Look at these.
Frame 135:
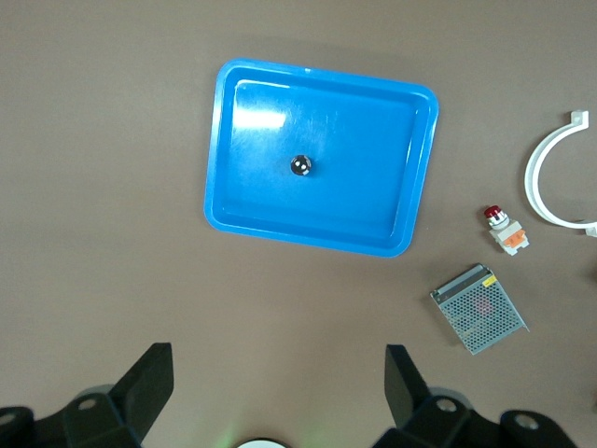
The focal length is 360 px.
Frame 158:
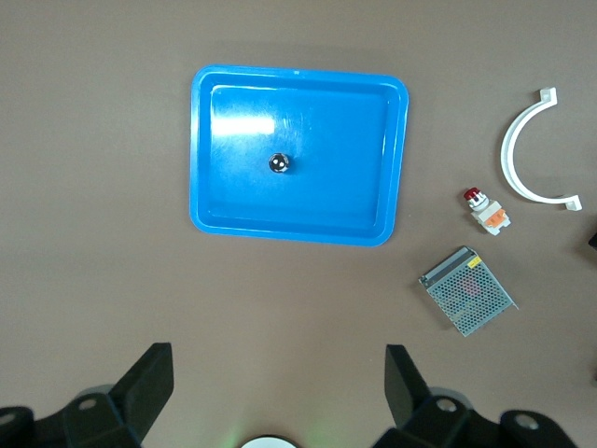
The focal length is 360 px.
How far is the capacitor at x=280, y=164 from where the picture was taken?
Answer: 549 mm
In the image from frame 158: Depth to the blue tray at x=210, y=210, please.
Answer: 614 mm
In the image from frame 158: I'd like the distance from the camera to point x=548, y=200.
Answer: 566 mm
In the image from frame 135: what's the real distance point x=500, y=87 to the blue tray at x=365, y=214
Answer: 281 mm
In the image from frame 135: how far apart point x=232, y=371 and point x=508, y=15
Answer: 735 mm
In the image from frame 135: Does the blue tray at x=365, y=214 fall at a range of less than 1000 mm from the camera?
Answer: yep
